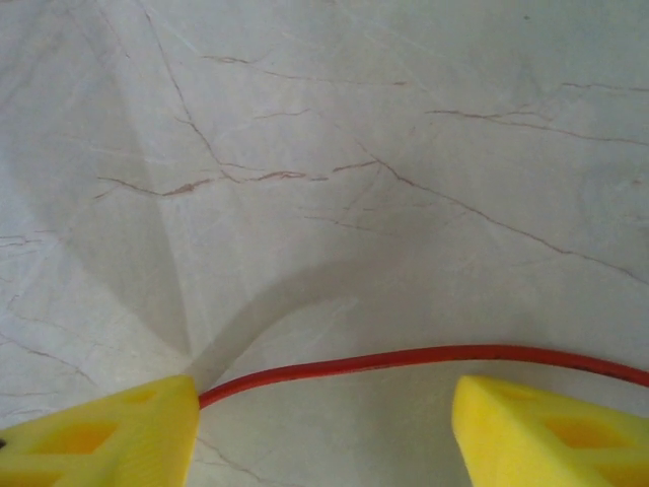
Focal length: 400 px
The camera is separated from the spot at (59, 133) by 9.9 centimetres.
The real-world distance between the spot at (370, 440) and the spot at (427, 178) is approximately 6.3 centimetres.
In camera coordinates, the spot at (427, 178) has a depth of 8.8 centimetres.
